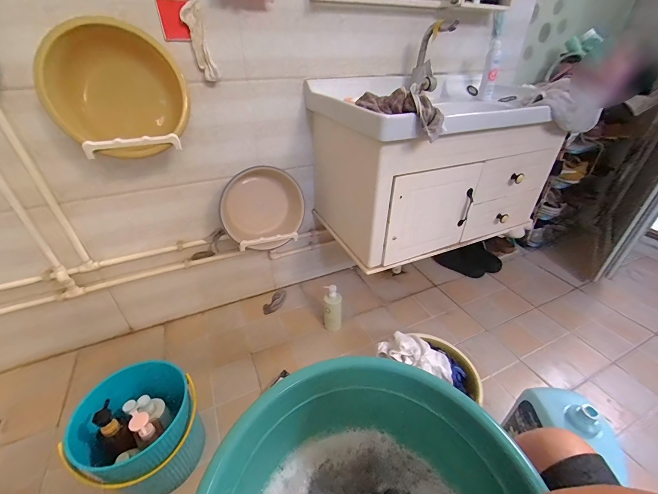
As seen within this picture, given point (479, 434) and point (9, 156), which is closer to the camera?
point (479, 434)

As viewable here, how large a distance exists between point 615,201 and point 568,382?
59.10 inches

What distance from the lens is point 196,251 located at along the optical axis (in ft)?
3.670

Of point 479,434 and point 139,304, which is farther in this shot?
point 139,304

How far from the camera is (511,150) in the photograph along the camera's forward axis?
0.990 m

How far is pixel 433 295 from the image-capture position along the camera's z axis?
1.432 metres

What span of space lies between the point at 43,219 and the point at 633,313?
2.253 metres

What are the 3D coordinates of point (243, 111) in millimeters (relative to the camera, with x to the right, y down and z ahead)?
(-276, -436, 948)

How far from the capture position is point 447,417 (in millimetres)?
461

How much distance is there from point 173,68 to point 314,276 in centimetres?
98.4

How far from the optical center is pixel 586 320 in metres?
1.280

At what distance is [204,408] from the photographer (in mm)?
947

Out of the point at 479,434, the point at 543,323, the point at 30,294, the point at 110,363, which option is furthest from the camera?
the point at 543,323

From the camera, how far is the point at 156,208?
1.015 meters

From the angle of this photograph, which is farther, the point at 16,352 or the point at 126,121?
the point at 16,352

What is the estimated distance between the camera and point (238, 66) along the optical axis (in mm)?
876

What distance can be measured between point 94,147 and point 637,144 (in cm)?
235.3

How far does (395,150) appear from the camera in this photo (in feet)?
2.399

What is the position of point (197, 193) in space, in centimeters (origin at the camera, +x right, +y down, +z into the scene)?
(-47.2, -19.0, 105.0)

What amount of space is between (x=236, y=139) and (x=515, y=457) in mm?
1044

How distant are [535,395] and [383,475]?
0.443 meters

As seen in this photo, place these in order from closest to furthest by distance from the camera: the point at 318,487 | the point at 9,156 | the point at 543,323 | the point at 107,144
1. the point at 318,487
2. the point at 107,144
3. the point at 9,156
4. the point at 543,323

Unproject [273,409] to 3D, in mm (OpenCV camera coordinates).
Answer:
(-90, 265, 478)
